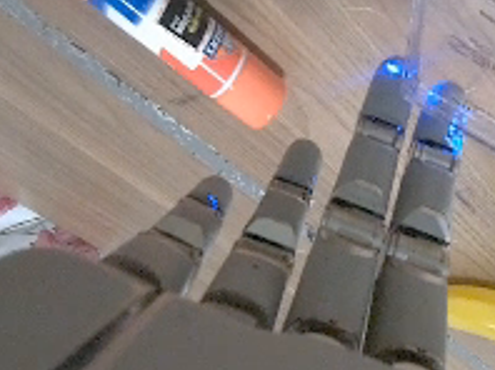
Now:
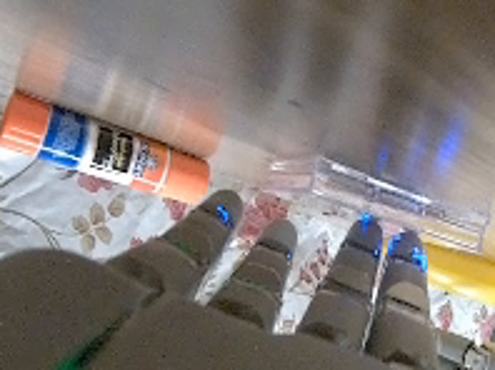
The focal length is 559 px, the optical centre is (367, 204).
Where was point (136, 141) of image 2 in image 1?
[214, 19]
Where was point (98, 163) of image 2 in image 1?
[168, 21]
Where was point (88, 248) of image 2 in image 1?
hidden
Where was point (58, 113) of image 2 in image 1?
out of view
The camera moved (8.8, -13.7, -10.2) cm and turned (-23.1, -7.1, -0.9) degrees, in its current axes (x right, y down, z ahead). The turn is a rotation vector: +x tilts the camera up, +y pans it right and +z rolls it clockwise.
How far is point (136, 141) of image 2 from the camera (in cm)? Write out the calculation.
Same point in image 1: (214, 19)
Lens distortion: small, but non-square pixels can throw off triangulation
Depth ≈ 30.7 cm
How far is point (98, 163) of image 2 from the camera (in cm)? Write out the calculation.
Same point in image 1: (168, 21)
Lens distortion: small, but non-square pixels can throw off triangulation
Depth ≈ 29.6 cm
